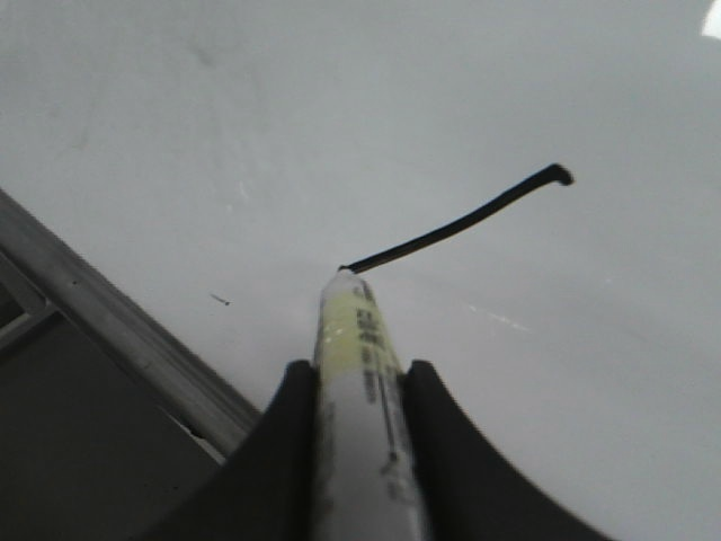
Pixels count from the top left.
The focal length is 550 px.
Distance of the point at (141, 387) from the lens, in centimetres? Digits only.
20.7
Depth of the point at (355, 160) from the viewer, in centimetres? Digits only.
17.7
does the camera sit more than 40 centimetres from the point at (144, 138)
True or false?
False
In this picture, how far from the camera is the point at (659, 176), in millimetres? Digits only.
141
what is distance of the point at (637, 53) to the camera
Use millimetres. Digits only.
144
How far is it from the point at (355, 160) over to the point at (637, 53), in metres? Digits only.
0.084
